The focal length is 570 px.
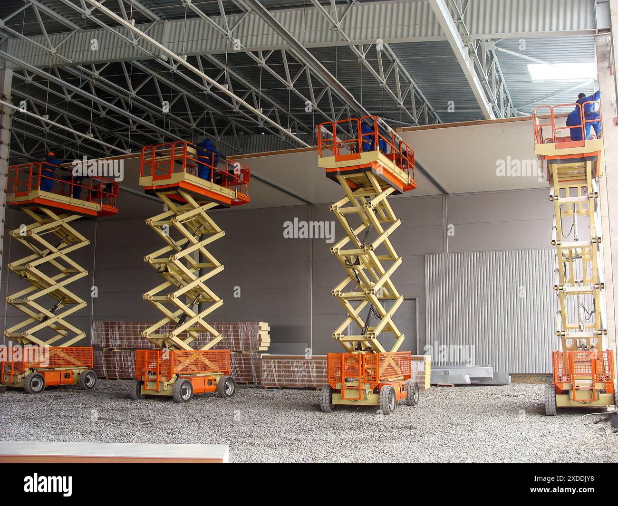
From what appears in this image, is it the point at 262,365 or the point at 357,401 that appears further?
the point at 262,365

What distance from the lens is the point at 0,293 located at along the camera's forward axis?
29969 millimetres

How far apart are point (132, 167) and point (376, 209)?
374 inches

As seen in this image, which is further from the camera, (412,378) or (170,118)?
(170,118)

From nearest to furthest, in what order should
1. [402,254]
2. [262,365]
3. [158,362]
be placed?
[158,362] < [262,365] < [402,254]

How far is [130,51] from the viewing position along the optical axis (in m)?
17.6

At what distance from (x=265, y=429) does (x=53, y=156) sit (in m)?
13.8

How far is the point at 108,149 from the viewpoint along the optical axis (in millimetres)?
28641

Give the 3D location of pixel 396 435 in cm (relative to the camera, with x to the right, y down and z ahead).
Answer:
(158, 330, 1024)

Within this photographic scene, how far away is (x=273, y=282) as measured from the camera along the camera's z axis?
2614cm

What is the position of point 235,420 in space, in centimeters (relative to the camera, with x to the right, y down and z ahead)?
(-158, 359, 1217)

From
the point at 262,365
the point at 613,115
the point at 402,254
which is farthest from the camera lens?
the point at 402,254

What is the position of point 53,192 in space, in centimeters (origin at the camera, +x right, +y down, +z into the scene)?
(-948, -224, 2106)

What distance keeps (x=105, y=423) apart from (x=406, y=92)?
14379mm

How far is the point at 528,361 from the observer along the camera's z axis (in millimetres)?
21344

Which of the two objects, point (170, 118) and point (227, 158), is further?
point (170, 118)

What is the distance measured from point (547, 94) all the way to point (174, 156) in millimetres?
14312

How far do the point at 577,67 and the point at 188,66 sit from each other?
1291 centimetres

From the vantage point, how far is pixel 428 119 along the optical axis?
23641 millimetres

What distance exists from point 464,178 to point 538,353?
713 cm

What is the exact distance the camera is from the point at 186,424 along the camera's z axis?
11562 millimetres

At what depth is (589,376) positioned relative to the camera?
12.1m
